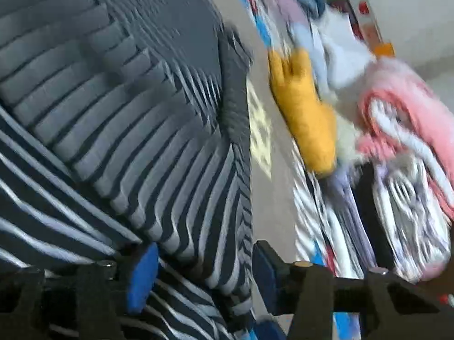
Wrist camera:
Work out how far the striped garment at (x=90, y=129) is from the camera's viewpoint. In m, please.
0.15 m
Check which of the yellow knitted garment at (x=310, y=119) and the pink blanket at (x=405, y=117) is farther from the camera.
the pink blanket
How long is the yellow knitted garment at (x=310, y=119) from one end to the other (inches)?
9 in
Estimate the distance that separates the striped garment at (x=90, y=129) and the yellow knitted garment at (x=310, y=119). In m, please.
0.45 m
